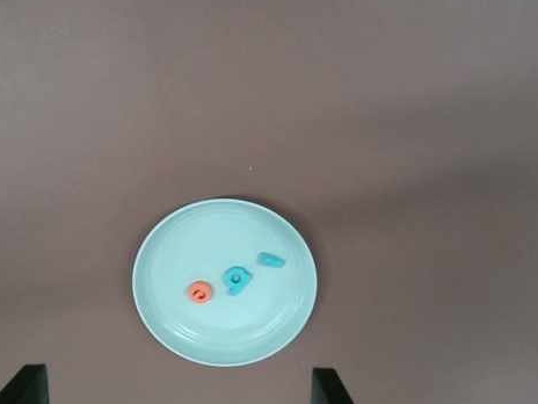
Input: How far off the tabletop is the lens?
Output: It's 18.4 inches up.
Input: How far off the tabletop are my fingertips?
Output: The drop is 12.9 inches.
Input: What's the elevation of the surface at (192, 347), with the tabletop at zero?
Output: It's 0.6 inches up.
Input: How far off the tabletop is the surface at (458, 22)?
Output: It's 0.0 inches up.
